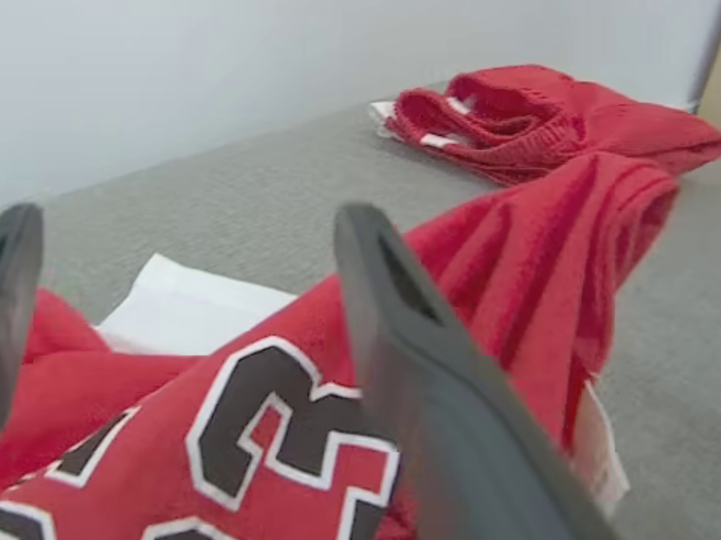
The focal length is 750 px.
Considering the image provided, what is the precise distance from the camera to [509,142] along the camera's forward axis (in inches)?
17.09

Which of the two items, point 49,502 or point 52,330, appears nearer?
point 49,502

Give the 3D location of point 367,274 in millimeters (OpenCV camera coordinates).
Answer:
(0, 1, 93)

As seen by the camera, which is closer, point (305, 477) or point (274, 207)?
point (305, 477)

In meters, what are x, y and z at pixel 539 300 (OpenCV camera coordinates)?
(0.042, 0.007, 0.201)

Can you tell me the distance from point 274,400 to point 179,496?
3.4 cm

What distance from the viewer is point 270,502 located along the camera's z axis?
0.190m

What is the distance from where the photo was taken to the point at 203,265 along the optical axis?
356 mm

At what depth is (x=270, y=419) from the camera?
191 mm

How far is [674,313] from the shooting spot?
38.7cm

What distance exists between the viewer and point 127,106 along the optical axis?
0.567m

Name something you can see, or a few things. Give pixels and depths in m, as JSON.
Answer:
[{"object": "garment", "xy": [256, 430], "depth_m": 0.187}]

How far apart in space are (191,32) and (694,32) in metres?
0.982

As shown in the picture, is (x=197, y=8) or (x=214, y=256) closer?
(x=214, y=256)

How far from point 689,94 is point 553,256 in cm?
129.0

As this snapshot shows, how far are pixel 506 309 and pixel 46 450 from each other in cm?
13.6

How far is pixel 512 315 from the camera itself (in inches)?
7.96

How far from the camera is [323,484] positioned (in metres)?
0.197
